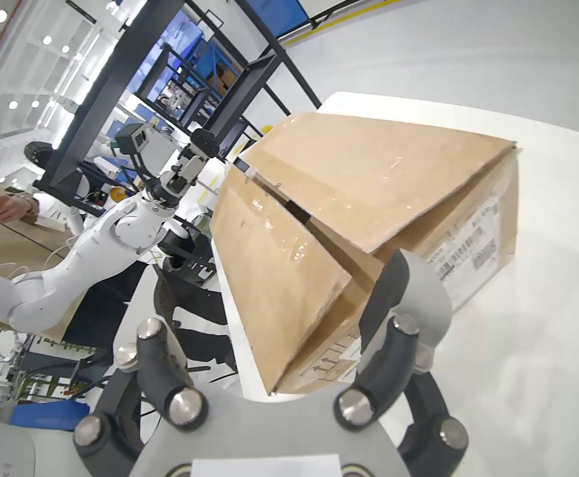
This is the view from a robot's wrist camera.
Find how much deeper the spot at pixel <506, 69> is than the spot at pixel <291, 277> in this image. 775mm, approximately.
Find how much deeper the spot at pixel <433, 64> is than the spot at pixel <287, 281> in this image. 1103mm, approximately.
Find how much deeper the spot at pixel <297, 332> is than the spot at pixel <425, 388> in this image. 96mm, approximately.
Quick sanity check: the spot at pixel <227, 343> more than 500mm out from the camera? Yes.
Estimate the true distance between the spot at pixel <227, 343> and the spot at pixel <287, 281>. It's about 1117mm.
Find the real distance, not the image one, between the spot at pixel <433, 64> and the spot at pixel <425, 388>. Estimated: 1828mm.
